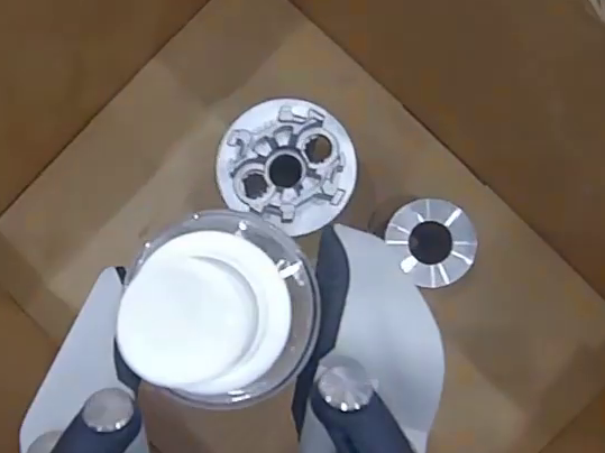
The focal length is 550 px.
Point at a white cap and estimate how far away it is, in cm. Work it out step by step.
Location: (201, 323)
Endpoints: (122, 295), (288, 328)
Size in pixels = √((288 - 122)² + (328 - 295)²) = 169 px
Actual size ≈ 3.0 cm
Distance from the camera = focal length · actual size / size in pixels = 550 · 3.0 / 169 = 9.8 cm
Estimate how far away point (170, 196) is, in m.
0.293
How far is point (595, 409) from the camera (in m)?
0.261
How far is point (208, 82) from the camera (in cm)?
29.4
